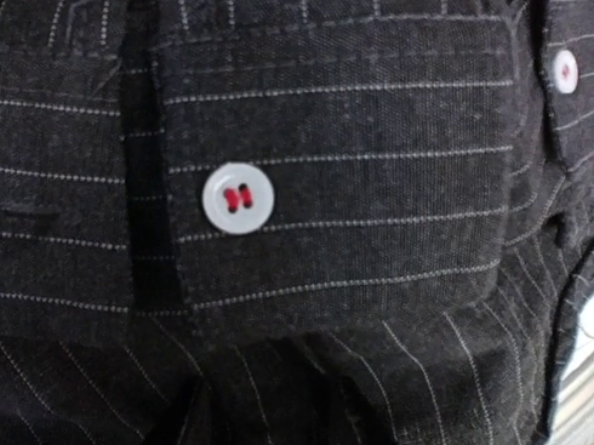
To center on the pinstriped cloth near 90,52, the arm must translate left.
